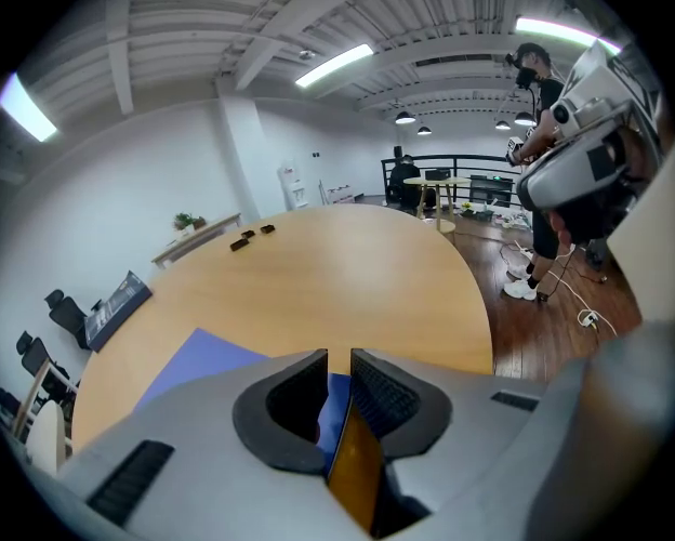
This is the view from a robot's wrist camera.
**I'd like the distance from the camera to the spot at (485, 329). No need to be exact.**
0.1 m

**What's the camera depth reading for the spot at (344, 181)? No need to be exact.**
4.1 m

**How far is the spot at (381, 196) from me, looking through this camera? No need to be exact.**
4.7 m

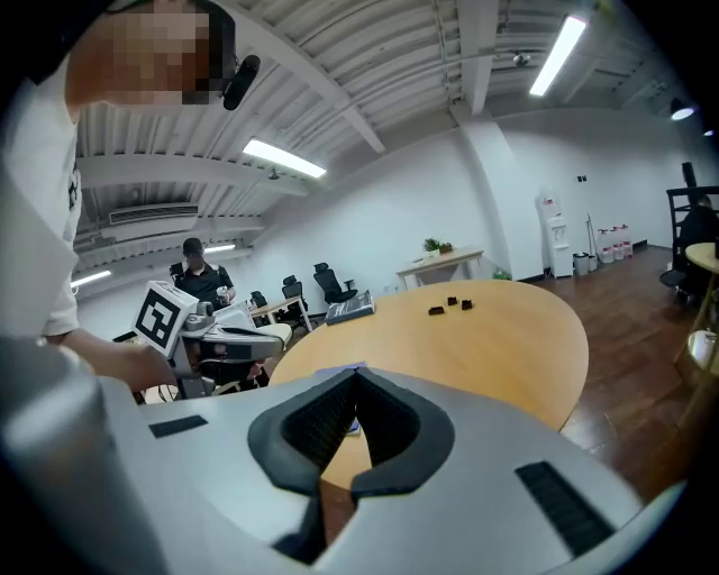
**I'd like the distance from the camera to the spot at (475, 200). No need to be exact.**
2.2 m

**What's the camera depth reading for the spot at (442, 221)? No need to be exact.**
2.5 m

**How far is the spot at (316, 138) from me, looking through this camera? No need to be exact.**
2.1 m

